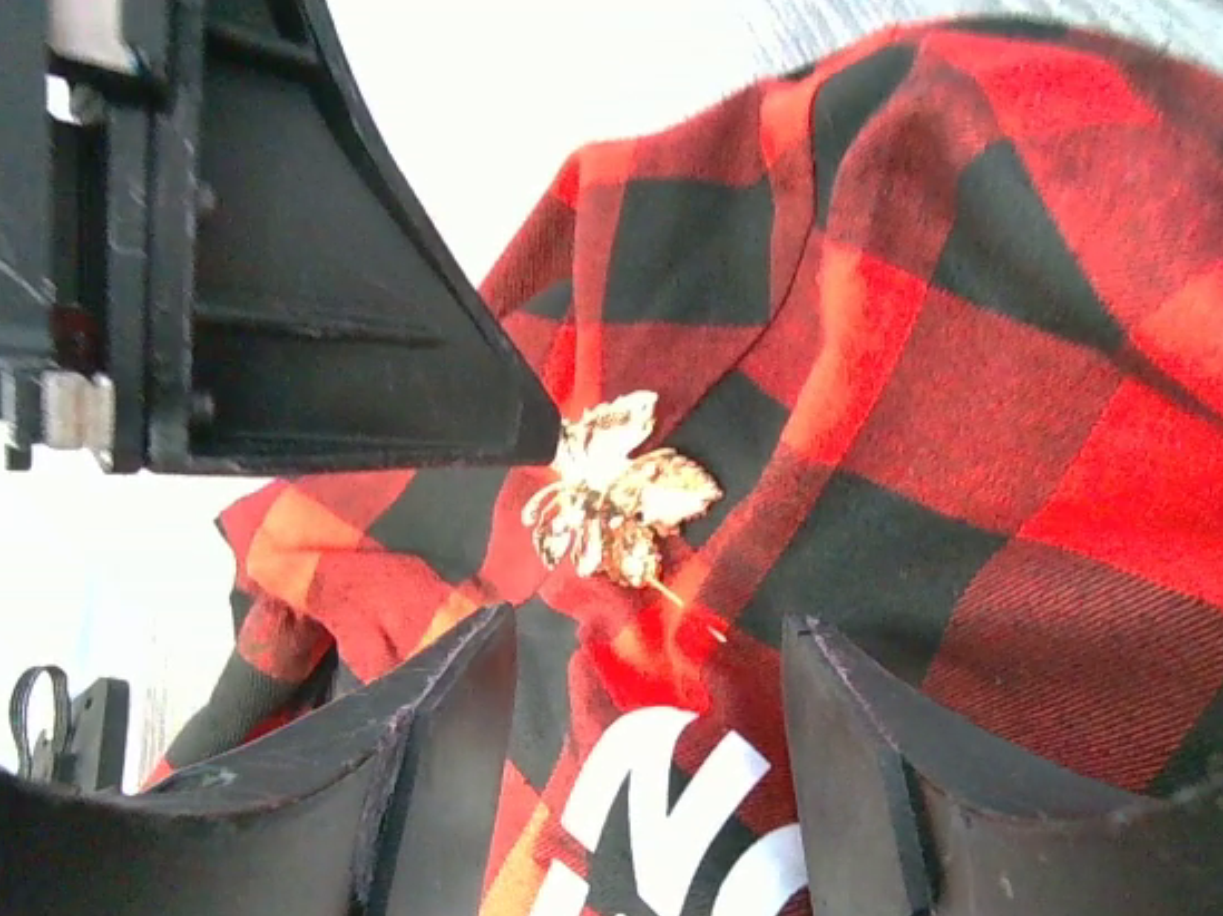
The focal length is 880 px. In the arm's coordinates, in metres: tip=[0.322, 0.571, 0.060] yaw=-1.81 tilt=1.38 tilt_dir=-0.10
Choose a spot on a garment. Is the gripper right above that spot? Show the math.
Garment: at (990, 299)
Going straight down, the gripper lands at: (703, 660)
Gap right in the picture ~ 0.064 m
Gap up in the picture ~ 0.052 m
Picture right, in the arm's axes = (cos(yaw), sin(yaw)) = (cos(-1.81), sin(-1.81)) = (-0.237, -0.972)
Picture up, in the arm's axes = (-sin(yaw), cos(yaw)) = (0.972, -0.237)
Move = gap right * picture right + gap up * picture up = 0.064 * (-0.237, -0.972) + 0.052 * (0.972, -0.237) = (0.035, -0.075) m
New position = tip + move = (0.322, 0.571) + (0.035, -0.075) = (0.357, 0.496) m
Distance to move = sqrt(0.035**2 + (-0.075)**2) = 0.083 m
Lined up (within 0.02 m)? 0.083 >= 0.02, so no
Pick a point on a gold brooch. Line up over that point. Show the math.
Gold brooch: at (607, 511)
Going straight down, the gripper lands at: (703, 660)
Gap right in the picture ~ -0.023 m
Gap up in the picture ~ 0.038 m
Picture right, in the arm's axes = (cos(yaw), sin(yaw)) = (cos(-1.81), sin(-1.81)) = (-0.237, -0.972)
Picture up, in the arm's axes = (-sin(yaw), cos(yaw)) = (0.972, -0.237)
Move = gap right * picture right + gap up * picture up = -0.023 * (-0.237, -0.972) + 0.038 * (0.972, -0.237) = (0.042, 0.013) m
New position = tip + move = (0.322, 0.571) + (0.042, 0.013) = (0.364, 0.584) m
Distance to move = sqrt(0.042**2 + 0.013**2) = 0.044 m
Lined up before the move (within 0.02 m)? 0.044 >= 0.02, so no
